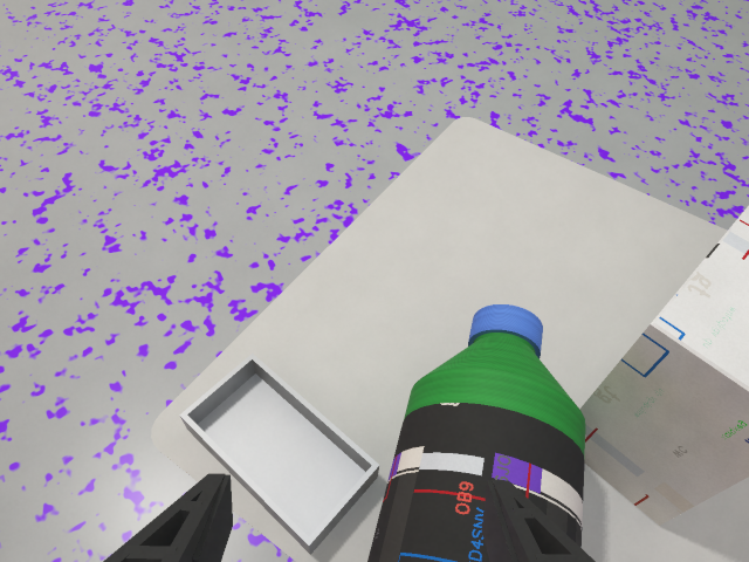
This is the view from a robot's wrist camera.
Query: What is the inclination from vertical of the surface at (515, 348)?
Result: 53°
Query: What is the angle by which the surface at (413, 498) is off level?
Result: 47°
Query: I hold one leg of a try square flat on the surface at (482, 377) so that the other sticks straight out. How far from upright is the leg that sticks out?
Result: 19°
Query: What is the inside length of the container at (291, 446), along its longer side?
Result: 7.0 cm
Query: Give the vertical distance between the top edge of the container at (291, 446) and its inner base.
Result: 1.3 cm
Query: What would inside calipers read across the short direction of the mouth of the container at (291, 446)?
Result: 3.5 cm
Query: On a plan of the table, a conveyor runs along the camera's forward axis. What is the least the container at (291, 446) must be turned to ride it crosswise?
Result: 41°
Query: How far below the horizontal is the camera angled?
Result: 53°
